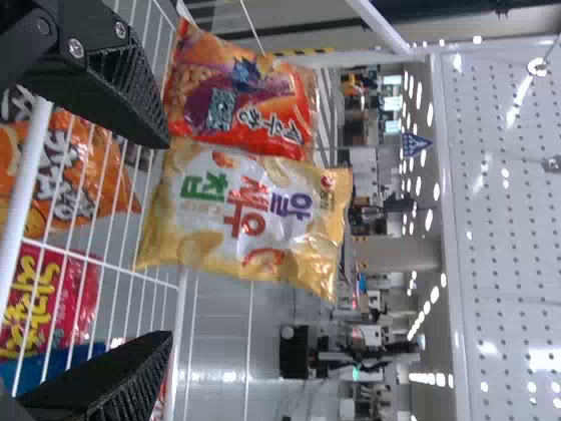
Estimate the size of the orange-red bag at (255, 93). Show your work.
Actual span ≈ 19.4 cm
Endpoints: (170, 75), (316, 107)
Span in pixels = √((316 − 170)² + (107 − 75)²) = 149 px
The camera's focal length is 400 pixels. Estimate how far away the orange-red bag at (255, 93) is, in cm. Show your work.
Distance = focal length × actual span ÷ span in pixels = 400 × 19.4 ÷ 149 = 52.1 cm
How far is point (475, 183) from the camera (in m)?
0.501
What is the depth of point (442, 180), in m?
0.508
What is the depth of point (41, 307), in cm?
48.5
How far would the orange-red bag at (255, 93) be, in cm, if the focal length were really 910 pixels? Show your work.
Distance = focal length × actual span ÷ span in pixels = 910 × 19.4 ÷ 149 = 118.5 cm
